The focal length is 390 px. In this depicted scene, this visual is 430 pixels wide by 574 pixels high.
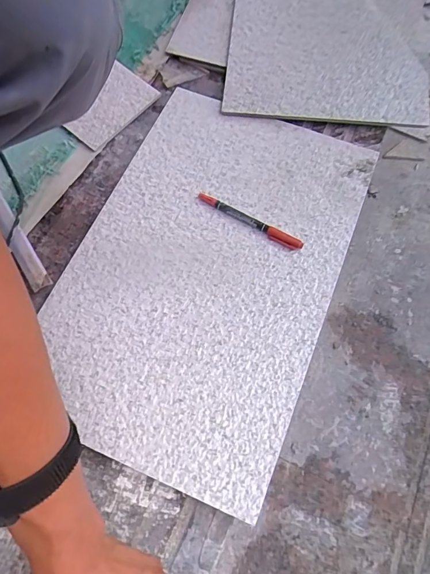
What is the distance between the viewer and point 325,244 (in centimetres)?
48.5

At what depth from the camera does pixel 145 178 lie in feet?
1.741

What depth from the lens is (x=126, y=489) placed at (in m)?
0.392

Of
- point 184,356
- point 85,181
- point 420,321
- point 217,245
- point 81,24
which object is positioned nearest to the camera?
point 81,24

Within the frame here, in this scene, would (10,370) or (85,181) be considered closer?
(10,370)

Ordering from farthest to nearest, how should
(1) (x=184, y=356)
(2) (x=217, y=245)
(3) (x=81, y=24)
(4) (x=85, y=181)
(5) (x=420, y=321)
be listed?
(5) (x=420, y=321) > (4) (x=85, y=181) > (2) (x=217, y=245) > (1) (x=184, y=356) > (3) (x=81, y=24)

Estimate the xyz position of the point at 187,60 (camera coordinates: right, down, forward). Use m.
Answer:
(-0.046, -0.374, 0.649)

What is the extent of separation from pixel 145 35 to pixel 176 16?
0.359ft

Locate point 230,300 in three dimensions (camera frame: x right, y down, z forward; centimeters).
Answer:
(1.8, 1.6, 45.9)

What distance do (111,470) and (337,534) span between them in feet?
1.167

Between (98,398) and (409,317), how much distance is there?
1.736 ft

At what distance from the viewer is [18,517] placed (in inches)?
9.66

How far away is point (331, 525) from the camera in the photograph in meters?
0.556

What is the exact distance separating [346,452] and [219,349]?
0.308 m

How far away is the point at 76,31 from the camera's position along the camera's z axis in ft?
0.619

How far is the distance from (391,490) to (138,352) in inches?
17.00

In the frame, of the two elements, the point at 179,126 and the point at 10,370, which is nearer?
the point at 10,370

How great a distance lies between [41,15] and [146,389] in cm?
33.6

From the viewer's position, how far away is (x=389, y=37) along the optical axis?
585 mm

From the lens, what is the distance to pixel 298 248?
1.582 ft

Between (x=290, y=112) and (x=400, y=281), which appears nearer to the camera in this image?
(x=290, y=112)

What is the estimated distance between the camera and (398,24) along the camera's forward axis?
603 millimetres

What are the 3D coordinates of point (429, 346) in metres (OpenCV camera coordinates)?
(0.357, 0.099, 0.653)
